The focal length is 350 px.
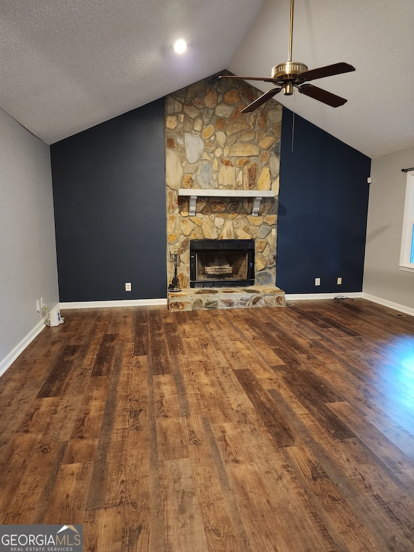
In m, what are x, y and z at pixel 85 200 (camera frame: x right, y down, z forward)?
(-1.67, -1.03, 4.80)

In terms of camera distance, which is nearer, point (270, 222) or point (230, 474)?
point (230, 474)

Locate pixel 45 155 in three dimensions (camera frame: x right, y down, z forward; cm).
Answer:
(-205, -153, 442)

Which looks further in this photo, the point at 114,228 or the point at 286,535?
the point at 114,228

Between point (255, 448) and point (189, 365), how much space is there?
1190mm

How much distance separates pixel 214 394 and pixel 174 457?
728 mm

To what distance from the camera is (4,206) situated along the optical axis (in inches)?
121

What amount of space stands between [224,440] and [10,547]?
1.11 meters

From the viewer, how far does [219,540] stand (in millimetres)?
1406

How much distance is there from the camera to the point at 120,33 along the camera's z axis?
9.14 ft

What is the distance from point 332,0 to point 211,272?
3.46 metres

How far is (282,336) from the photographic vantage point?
384 cm

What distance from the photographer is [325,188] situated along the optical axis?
5383mm

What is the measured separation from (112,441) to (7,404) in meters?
0.93

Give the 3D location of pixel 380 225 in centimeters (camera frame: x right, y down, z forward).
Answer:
(264, -77, 529)

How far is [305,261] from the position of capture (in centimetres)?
549

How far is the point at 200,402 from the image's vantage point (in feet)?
8.10

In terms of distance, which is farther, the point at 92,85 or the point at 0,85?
the point at 92,85

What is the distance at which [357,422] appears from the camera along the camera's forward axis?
7.30 feet

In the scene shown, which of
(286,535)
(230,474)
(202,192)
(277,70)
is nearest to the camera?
(286,535)

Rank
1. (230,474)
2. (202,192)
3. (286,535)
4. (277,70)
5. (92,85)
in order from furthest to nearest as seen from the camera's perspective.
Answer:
(202,192) > (92,85) > (277,70) > (230,474) > (286,535)

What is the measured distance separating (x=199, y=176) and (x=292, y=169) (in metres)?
1.43

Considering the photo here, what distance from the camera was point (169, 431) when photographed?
6.98 feet
